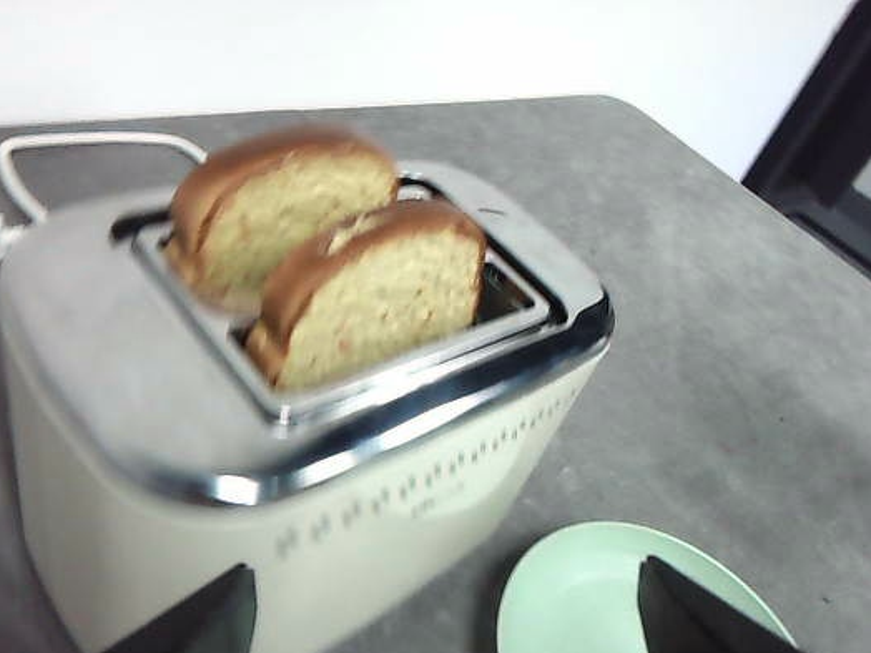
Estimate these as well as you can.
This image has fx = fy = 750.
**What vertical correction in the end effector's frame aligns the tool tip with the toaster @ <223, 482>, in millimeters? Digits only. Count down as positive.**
+34

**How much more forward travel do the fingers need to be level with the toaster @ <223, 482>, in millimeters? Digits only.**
103

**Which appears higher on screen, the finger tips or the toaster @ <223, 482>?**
the toaster @ <223, 482>

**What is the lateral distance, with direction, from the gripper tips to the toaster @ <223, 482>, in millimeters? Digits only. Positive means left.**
+70

